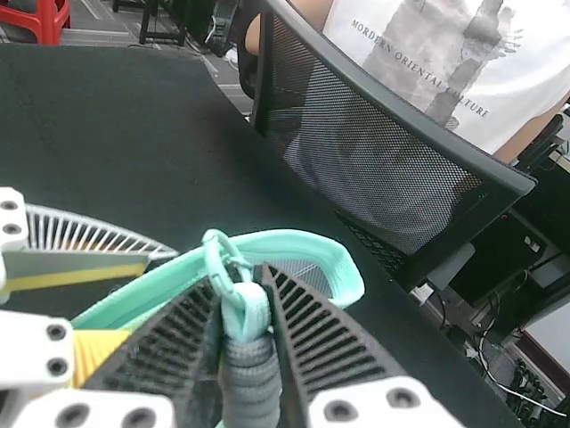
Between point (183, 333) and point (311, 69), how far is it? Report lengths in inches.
Around 20.7 in
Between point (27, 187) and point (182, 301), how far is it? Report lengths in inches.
Around 14.6 in
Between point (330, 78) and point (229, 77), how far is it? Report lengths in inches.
Around 57.1 in
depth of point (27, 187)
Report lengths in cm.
Around 40.2 cm
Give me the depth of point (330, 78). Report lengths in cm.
Around 54.6 cm
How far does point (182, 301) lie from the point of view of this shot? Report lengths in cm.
Around 10.8 cm
